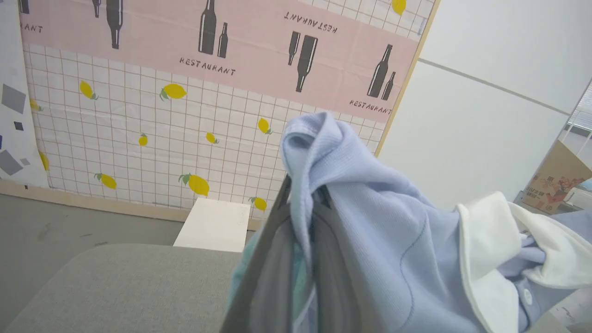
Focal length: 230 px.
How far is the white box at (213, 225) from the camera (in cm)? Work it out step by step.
Physical span ≈ 21.7 cm
Endpoints: (186, 220), (246, 232)
Span in pixels = √((246 − 186)² + (232 − 220)²) = 61 px
Distance from the camera = focal length × physical span ÷ span in pixels = 230 × 21.7 ÷ 61 = 81.8 cm
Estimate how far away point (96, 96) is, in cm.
71.3
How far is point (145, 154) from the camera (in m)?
0.815
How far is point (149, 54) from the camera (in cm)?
68.2
